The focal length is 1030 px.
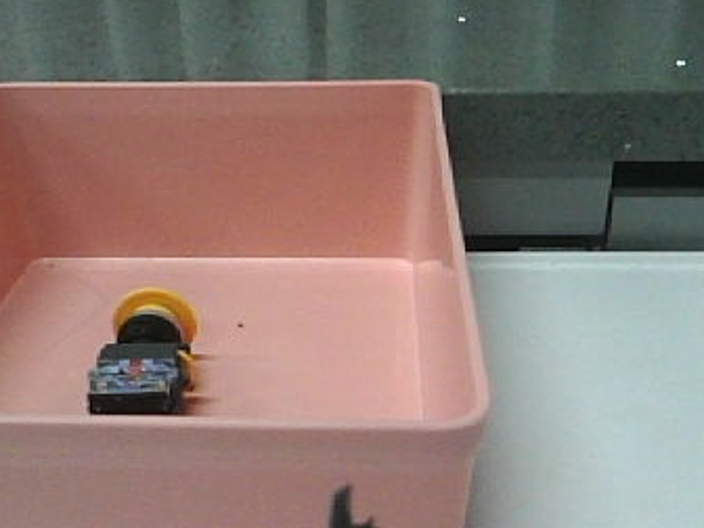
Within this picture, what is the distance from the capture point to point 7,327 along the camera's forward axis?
1.682 feet

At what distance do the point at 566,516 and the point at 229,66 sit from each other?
0.345m

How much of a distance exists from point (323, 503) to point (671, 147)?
14.43 inches

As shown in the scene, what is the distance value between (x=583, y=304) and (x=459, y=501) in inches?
11.01

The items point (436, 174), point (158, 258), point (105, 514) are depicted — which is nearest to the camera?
point (105, 514)

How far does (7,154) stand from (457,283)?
31.4 cm

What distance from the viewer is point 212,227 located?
0.578m

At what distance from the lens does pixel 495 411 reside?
454 millimetres

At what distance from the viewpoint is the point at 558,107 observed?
0.565 m

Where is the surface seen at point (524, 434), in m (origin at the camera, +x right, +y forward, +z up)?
(0.073, 0.437, -0.072)

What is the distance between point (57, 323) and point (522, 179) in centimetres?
26.9

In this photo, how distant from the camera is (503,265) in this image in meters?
0.584

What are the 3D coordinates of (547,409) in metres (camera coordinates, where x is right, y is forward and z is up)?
(0.086, 0.455, -0.064)

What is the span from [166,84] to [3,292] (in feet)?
0.457

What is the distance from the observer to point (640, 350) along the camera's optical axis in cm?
49.9

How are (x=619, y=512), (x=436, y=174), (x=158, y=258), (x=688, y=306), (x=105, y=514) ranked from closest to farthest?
(x=105, y=514), (x=619, y=512), (x=436, y=174), (x=688, y=306), (x=158, y=258)

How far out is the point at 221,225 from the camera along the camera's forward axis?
57.7 centimetres

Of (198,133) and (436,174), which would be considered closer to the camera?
(436,174)

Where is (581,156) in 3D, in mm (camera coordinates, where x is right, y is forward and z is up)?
(125, 576, 58)

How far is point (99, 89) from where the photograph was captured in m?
0.548

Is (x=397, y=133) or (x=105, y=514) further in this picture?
(x=397, y=133)

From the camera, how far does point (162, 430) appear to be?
268 mm

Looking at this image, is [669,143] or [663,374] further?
[669,143]
